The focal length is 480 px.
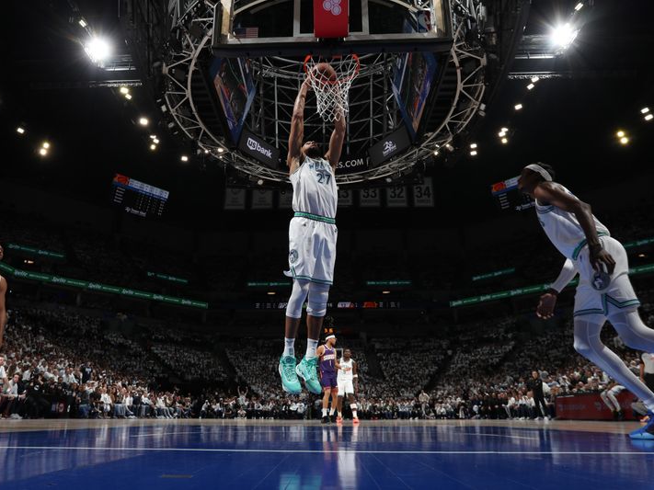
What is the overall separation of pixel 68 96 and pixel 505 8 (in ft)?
66.0

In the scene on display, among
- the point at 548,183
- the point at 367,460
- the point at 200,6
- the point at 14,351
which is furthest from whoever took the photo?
the point at 14,351

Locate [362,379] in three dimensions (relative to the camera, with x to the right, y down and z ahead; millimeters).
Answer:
(2293, 8601, 30579)

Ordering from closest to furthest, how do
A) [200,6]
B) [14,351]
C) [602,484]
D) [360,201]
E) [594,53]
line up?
[602,484] → [200,6] → [594,53] → [14,351] → [360,201]

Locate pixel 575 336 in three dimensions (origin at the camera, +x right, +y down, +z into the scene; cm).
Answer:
(233, 86, 449)

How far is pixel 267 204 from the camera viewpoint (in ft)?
105

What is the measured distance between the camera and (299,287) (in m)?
4.47

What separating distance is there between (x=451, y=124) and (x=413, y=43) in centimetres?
1109

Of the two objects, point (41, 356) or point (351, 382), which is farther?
point (41, 356)

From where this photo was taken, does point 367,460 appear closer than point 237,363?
Yes

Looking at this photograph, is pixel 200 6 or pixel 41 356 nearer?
pixel 200 6

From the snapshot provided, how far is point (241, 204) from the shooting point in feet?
104

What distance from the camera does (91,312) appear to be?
32.0 m

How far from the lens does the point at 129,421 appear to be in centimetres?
1250

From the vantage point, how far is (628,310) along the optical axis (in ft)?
13.0

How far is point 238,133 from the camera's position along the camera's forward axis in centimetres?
1404

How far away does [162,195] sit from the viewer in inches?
1142

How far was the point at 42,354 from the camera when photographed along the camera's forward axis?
21646 mm

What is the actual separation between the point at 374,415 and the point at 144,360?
14.7 m

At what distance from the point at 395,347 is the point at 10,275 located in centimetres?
2546

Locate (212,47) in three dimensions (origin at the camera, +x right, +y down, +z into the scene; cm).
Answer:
(-159, -273, 658)

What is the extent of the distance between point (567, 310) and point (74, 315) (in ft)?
105

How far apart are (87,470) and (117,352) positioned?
29.1m
